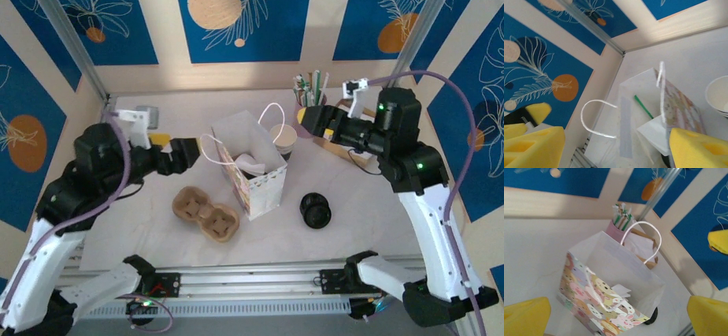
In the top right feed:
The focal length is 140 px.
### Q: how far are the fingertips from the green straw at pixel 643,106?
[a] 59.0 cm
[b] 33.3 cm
[b]

